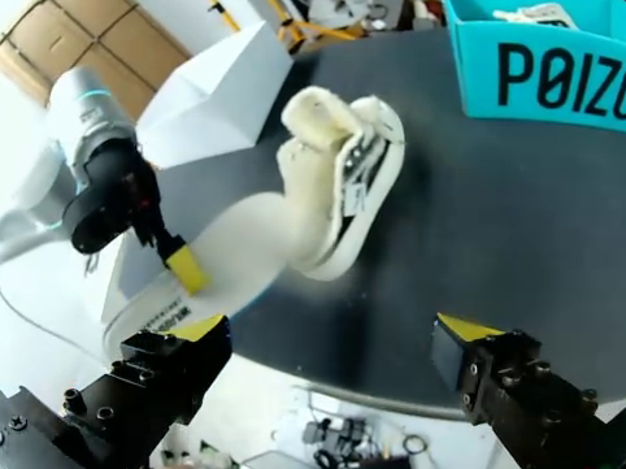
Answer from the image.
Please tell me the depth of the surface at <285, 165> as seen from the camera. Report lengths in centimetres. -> 31.2 cm
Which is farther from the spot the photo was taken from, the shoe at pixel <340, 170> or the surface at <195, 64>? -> The surface at <195, 64>
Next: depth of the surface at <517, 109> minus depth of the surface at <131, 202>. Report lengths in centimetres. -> 4.8 cm
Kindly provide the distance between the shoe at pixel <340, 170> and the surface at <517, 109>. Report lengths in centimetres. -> 26.9 cm
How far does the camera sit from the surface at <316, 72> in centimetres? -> 53.5 cm
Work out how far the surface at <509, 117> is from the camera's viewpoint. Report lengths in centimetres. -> 28.8 cm
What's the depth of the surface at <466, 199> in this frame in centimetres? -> 28.7 cm
